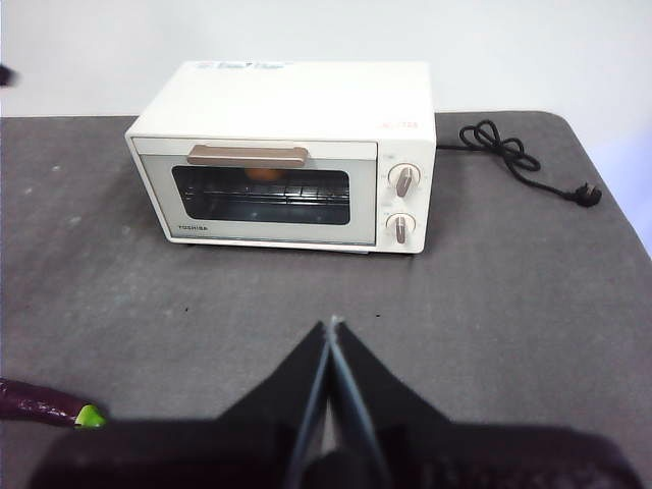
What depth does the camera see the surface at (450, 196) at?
~757 mm.

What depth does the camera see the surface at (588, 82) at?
~903 mm.

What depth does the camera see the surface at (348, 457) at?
~98 mm.

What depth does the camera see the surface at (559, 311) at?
~580 mm.

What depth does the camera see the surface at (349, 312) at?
~590 mm.

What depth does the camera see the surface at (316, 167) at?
~545 mm.

